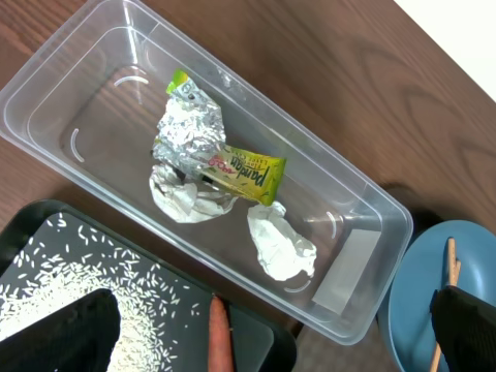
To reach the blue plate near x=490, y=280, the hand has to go right.
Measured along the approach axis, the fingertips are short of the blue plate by 260 mm.
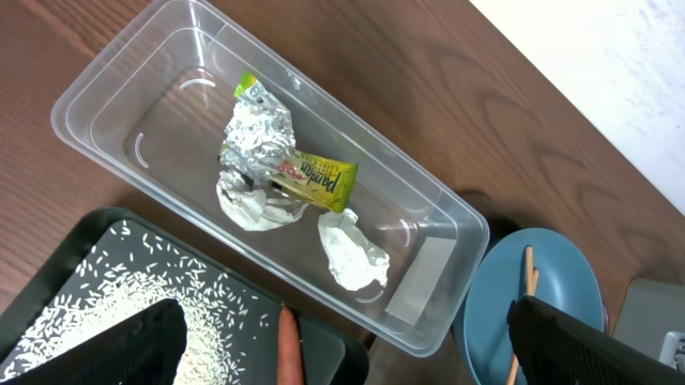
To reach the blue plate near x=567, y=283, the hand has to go right.
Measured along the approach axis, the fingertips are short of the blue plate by 263 mm.
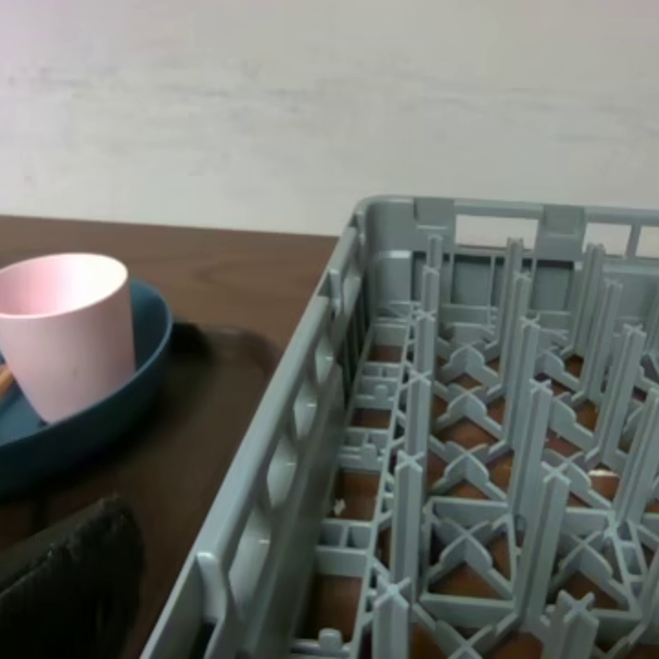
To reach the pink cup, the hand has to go left.
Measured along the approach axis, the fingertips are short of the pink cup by 249 mm.
